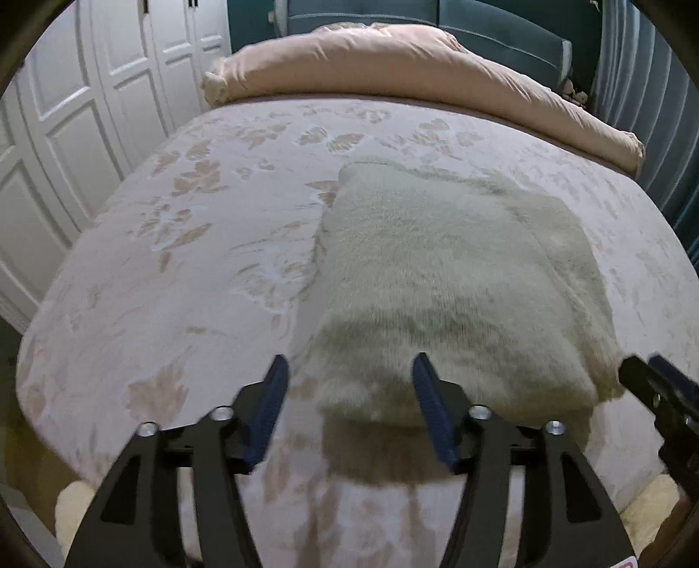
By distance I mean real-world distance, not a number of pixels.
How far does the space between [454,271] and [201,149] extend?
0.485 meters

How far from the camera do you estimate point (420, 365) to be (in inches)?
4.16

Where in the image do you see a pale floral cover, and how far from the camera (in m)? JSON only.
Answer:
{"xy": [183, 244], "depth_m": 0.250}

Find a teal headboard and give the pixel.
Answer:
[493, 34]

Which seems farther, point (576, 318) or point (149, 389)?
point (149, 389)

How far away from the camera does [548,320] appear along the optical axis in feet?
0.445

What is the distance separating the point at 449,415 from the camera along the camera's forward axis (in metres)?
0.075

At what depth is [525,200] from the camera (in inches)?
8.30

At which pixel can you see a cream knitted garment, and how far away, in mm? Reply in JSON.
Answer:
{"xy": [441, 279], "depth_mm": 148}

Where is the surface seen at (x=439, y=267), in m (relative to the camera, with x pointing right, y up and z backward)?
(0.054, 0.016, -0.155)

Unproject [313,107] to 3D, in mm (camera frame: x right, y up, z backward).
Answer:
(-82, 430, -509)

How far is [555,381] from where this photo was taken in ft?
0.391

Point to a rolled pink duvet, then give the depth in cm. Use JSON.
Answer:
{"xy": [393, 65], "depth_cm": 51.4}

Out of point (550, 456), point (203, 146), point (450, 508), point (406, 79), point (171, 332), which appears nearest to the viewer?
point (550, 456)

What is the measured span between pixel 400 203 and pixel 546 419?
0.191 meters

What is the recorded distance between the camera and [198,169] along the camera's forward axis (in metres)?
0.344

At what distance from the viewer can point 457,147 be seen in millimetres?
401

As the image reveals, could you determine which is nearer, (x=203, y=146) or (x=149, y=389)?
(x=149, y=389)

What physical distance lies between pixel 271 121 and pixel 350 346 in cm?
52.5

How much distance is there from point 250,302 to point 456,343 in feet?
0.527

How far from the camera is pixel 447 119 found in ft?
1.627
